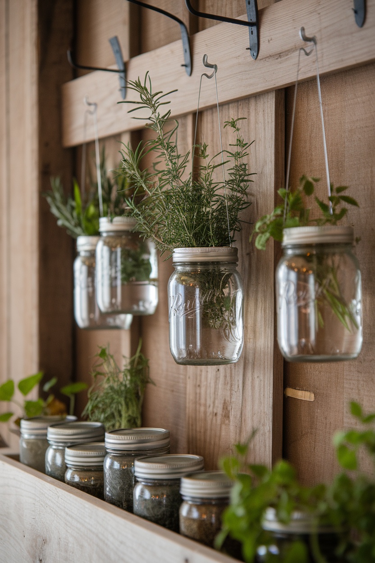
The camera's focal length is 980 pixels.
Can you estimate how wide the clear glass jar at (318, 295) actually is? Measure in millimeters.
85 millimeters.
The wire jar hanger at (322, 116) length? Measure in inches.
8.3 inches.
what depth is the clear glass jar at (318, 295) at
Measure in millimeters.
985 millimeters.
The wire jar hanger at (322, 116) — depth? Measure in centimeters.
105.9 centimeters.
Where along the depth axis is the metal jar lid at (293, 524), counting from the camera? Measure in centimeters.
90.3 centimeters.
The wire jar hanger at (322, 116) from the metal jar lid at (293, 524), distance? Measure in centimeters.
43.2 centimeters.
